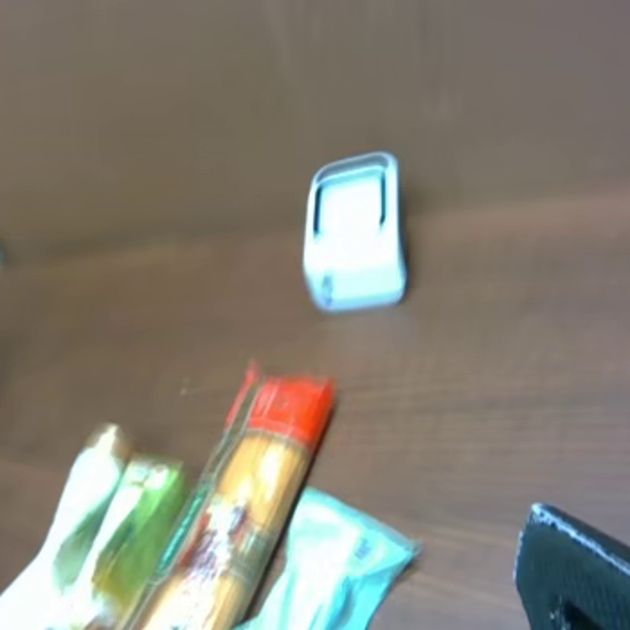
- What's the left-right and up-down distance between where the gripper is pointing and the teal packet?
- Right by 6.9 cm, down by 20.4 cm.
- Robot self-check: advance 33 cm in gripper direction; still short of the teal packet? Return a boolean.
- False
